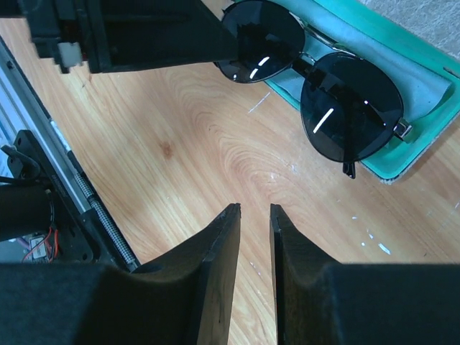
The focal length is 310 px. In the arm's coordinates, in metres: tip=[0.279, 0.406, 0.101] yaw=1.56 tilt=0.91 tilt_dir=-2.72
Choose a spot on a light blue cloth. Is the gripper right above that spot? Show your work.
Light blue cloth: at (422, 86)
Spot straight below the gripper: (311, 192)
Error right in the image ≈ 0.069 m
Error up in the image ≈ 0.064 m
Image right, in the arm's axes = (cos(yaw), sin(yaw)) = (cos(1.56), sin(1.56)) = (0.011, 1.000)
Image up, in the arm's axes = (-sin(yaw), cos(yaw)) = (-1.000, 0.011)
Move = error right · image right + error up · image up = 0.069 · (0.011, 1.000) + 0.064 · (-1.000, 0.011) = (-0.063, 0.070) m
Goal = tip + move = (0.279, 0.406) + (-0.063, 0.070) = (0.216, 0.476) m
Distance to move = √((-0.063)² + 0.070²) = 0.094 m
Lined up (within 0.02 m)? 0.094 ≥ 0.02, so no
